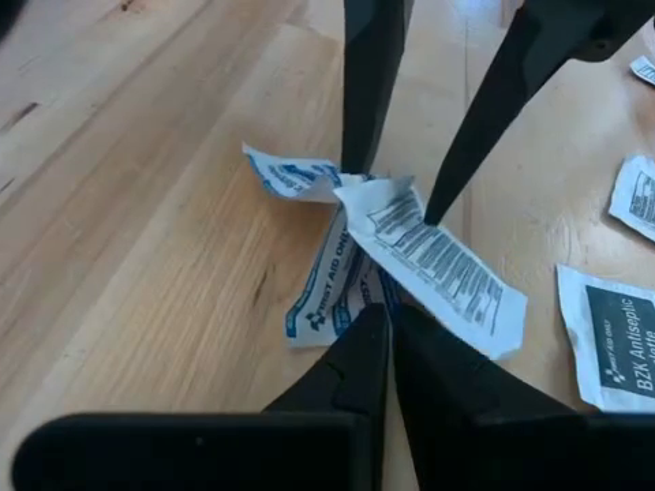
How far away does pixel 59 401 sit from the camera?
0.298 feet

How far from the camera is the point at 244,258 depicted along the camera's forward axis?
0.396 ft

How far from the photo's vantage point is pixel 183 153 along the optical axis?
0.460 feet

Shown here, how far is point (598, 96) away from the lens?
0.23 meters

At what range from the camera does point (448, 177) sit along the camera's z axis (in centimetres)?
12.5

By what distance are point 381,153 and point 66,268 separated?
10.4 centimetres

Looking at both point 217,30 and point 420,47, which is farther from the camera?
point 420,47

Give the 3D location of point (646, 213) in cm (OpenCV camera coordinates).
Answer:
(12.8, -1.3, 16.9)

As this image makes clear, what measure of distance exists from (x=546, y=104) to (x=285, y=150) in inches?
5.50

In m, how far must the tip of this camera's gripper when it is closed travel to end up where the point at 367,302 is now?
0.01

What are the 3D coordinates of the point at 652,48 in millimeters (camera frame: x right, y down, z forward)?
(227, -138, 295)

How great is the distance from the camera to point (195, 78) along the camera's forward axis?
0.17 metres

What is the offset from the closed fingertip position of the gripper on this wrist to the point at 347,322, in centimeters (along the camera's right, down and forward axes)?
(-1.1, 0.0, 0.4)

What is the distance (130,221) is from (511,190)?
129mm

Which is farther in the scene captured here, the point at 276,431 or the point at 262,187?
the point at 262,187

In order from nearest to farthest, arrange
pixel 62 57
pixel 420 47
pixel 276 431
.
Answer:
pixel 276 431
pixel 62 57
pixel 420 47

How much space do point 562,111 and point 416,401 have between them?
186mm

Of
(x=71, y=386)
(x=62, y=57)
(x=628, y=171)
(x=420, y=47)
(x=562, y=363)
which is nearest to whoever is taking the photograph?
(x=71, y=386)

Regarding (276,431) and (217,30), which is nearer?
(276,431)

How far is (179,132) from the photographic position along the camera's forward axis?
145 millimetres

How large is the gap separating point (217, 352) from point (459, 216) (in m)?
0.09

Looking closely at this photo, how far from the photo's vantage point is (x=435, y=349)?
78 millimetres

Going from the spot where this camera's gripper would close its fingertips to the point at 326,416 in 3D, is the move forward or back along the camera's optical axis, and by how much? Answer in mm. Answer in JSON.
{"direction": "back", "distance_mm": 73}

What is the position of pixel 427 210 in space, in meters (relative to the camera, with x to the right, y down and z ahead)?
(0.030, -0.010, 0.129)

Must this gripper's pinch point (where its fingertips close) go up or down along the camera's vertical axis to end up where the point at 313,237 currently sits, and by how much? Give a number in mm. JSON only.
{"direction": "up", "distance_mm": 22}

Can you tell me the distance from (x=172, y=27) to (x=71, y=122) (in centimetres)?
6.8

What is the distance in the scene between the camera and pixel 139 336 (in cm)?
10.2
